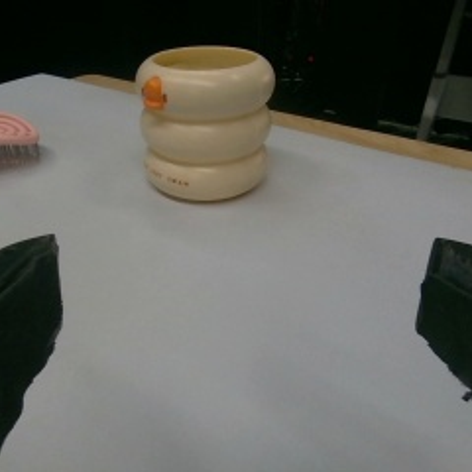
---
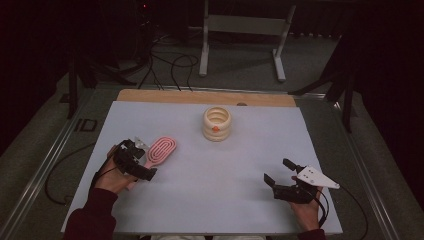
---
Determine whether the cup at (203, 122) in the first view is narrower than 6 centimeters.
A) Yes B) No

B

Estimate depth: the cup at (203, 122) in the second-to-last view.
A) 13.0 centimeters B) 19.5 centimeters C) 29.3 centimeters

C

